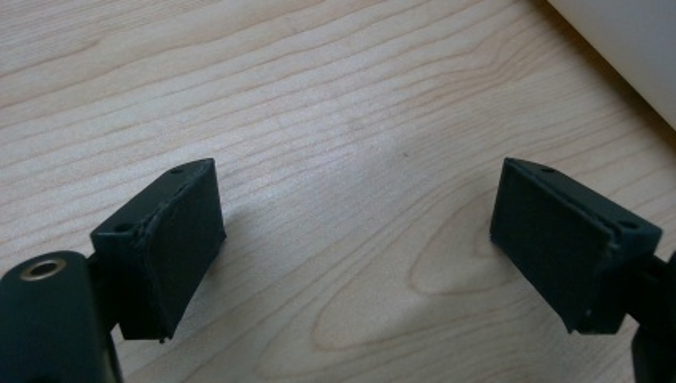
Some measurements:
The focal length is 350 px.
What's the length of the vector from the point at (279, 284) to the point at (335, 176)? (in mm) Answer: 36 millimetres
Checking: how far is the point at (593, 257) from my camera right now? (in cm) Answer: 6.4 centimetres
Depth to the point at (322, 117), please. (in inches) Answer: 4.6 inches
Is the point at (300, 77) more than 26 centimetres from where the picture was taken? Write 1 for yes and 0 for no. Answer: 0
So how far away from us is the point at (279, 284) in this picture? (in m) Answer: 0.095 metres
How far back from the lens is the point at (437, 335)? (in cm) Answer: 8.9 centimetres
